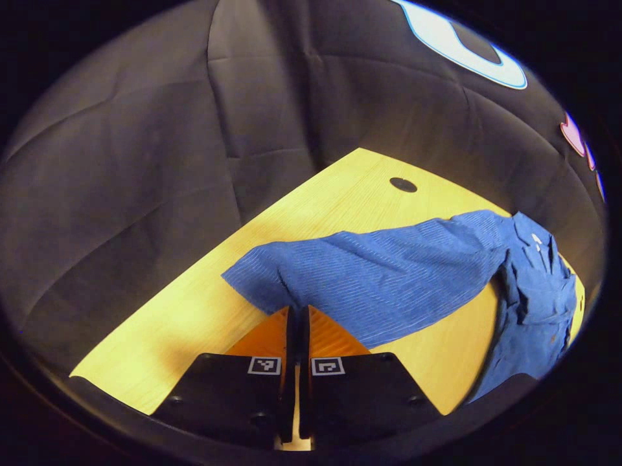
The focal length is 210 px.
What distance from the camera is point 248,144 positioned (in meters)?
0.479

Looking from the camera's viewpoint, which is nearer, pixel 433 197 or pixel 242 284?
pixel 242 284

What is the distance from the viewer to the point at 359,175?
369mm

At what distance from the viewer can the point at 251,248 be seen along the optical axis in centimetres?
22.0

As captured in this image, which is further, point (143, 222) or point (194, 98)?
point (143, 222)

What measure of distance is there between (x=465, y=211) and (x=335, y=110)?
1.272 ft

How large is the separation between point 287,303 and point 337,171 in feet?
0.980

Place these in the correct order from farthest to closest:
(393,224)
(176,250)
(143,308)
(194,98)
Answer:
(176,250) > (194,98) > (393,224) > (143,308)

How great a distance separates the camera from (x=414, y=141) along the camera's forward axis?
1.244 ft

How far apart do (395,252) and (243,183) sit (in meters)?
0.470

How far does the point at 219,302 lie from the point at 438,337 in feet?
0.712

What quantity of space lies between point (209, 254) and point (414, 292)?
0.221 metres

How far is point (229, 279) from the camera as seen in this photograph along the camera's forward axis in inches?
7.18

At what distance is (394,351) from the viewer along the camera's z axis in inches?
5.59

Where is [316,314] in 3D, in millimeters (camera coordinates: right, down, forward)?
(4, 62, 128)

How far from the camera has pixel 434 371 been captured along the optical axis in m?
0.123

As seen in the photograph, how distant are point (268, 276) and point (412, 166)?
0.436 metres

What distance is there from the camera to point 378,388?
0.053 metres

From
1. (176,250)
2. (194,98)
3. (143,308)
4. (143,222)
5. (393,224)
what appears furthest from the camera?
(176,250)

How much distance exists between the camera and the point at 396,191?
1.120 feet

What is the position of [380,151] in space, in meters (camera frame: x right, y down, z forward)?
(0.172, -0.227, 0.454)

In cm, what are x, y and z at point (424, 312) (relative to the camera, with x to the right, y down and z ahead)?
(11.2, 8.6, 16.6)

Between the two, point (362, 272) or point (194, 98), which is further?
point (194, 98)
